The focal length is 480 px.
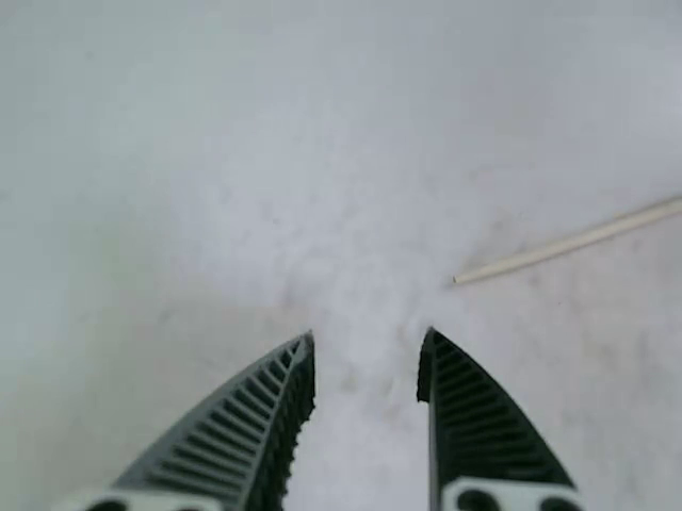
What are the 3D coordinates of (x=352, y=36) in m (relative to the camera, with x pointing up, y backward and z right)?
(0.095, -0.218, 0.010)

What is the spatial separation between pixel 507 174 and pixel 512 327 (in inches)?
2.39

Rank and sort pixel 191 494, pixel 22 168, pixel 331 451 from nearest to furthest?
pixel 191 494, pixel 331 451, pixel 22 168

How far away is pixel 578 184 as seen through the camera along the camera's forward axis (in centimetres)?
18.8

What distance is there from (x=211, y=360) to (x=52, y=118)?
0.13 meters

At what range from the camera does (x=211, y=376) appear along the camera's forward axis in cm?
16.9

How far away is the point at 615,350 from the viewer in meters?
0.17

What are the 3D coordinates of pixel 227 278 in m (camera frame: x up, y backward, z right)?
(-0.011, -0.182, -0.038)

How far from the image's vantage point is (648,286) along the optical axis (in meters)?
0.17

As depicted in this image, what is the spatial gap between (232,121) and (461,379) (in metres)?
0.15

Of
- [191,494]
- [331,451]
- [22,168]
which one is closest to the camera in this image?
[191,494]

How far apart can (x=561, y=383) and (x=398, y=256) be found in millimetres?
70

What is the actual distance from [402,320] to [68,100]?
172 millimetres

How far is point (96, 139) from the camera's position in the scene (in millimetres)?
206

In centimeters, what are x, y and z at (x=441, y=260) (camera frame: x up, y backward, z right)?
(-0.4, -18.0, 4.2)

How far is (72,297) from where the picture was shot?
183mm

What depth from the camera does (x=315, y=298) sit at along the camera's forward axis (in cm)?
17.7

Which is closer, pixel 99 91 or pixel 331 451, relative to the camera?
pixel 331 451

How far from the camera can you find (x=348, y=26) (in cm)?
22.0

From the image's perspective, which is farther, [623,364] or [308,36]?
[308,36]

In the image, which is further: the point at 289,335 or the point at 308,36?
the point at 308,36

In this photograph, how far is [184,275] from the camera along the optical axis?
0.18 meters

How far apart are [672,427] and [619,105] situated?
12.4 cm
